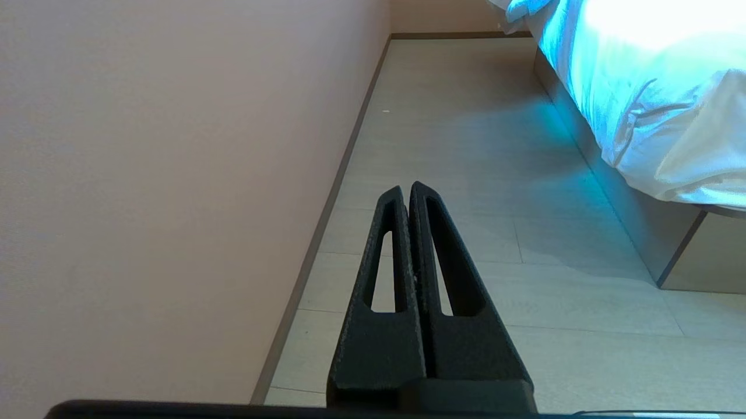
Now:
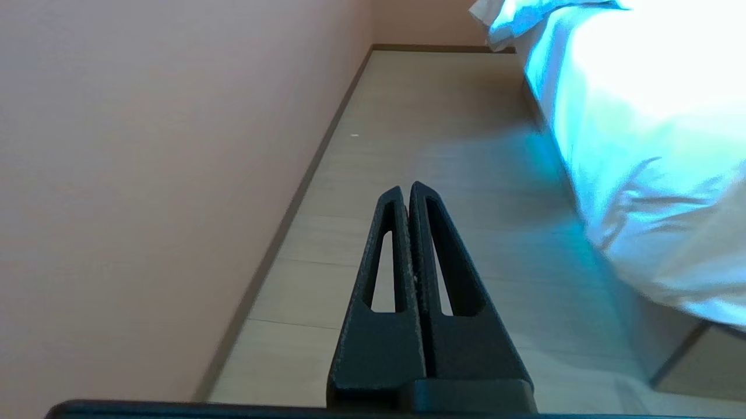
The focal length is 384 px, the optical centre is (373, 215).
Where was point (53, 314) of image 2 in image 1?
[225, 196]
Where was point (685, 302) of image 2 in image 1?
[680, 194]
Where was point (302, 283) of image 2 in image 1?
[357, 224]
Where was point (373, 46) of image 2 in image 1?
[391, 36]
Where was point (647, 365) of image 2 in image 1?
[653, 271]
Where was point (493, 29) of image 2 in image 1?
[510, 8]
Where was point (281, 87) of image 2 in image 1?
[333, 60]
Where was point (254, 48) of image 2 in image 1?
[318, 23]
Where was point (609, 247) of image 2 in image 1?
[620, 161]
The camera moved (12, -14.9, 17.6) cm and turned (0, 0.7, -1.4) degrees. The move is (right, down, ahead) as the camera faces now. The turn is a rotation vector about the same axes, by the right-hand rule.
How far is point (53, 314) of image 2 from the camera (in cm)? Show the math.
In image 1: (225, 196)
Lens distortion: small
Corrected for the turn = (225, 196) rotated by (0, -0.7, 1.4) degrees = (220, 192)
Parallax in x = 220 − 53 = 167 px
Pixels from centre = 220 − 373 = -153 px
Depth = (focal length × move right − pixels from centre × move ahead) ÷ parallax = (384 × 12 − (-153) × 17.6) ÷ 167 = (4608 − (-2692.8)) ÷ 167 = 7300.8 ÷ 167 = 43.7 cm
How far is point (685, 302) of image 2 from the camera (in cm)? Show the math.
In image 1: (680, 194)
Lens distortion: small
Corrected for the turn = (680, 194) rotated by (0, -0.7, 1.4) degrees = (673, 202)
Parallax in y = 202 − 302 = -100 px
Pixels from centre = 202 − 215 = -13 px
Depth = (focal length × move down − pixels from centre × move ahead) ÷ parallax = (384 × (-14.9) − (-13) × 17.6) ÷ (-100) = (-5721.6 − (-228.8)) ÷ (-100) = -5492.8 ÷ (-100) = 54.9 cm
